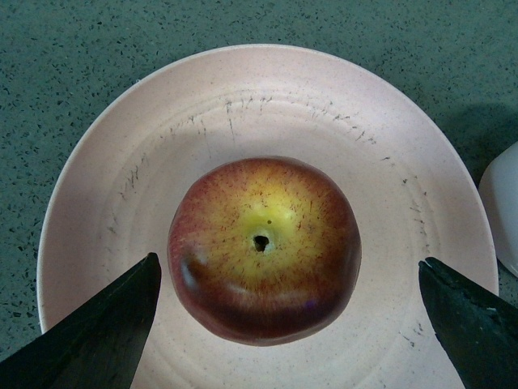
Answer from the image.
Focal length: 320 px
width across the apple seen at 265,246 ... 0.07 m
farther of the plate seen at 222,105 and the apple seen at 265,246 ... the plate
